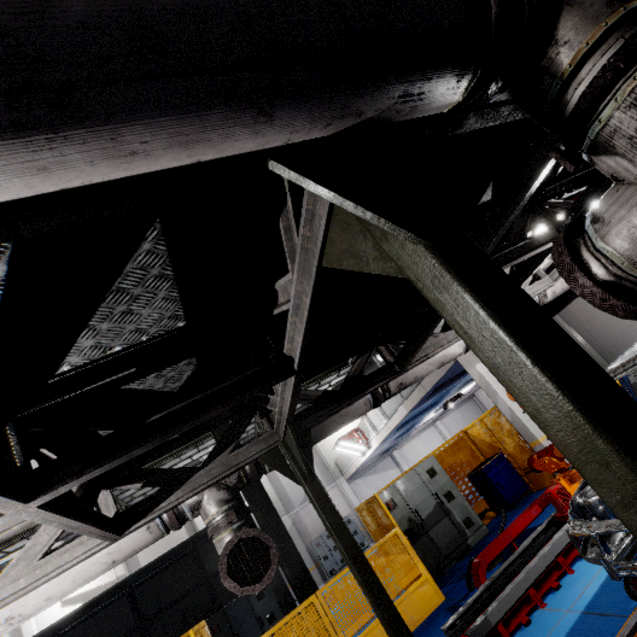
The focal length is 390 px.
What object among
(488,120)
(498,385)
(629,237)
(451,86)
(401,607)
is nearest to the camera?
(451,86)

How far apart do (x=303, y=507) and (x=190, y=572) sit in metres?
11.2

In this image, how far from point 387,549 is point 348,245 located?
7505mm

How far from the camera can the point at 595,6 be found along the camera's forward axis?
1.44 meters

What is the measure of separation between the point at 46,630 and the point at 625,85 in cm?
1616

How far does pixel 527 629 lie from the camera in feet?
14.3

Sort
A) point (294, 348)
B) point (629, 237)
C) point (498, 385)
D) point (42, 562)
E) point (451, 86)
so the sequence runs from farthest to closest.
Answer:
point (498, 385)
point (42, 562)
point (294, 348)
point (629, 237)
point (451, 86)

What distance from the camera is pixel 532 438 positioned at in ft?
28.8

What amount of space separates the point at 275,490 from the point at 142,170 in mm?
24269

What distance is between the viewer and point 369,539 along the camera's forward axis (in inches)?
860

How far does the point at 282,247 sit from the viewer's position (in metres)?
3.21

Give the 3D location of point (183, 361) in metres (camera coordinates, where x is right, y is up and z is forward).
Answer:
(-1.25, -0.41, 3.70)

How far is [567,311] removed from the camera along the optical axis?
1096 cm

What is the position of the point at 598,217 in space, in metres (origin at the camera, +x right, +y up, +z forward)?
(1.22, 0.43, 1.62)

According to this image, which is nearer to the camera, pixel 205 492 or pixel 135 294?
pixel 135 294

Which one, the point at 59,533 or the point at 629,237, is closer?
the point at 629,237

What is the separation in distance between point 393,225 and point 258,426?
21593 millimetres

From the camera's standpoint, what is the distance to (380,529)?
848 cm

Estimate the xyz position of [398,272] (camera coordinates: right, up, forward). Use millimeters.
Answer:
(339, 189, 1600)

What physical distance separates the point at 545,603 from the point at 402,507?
4.65 m

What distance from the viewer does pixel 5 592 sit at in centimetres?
372

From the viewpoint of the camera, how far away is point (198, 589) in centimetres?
1191

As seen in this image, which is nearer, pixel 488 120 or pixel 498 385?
pixel 488 120
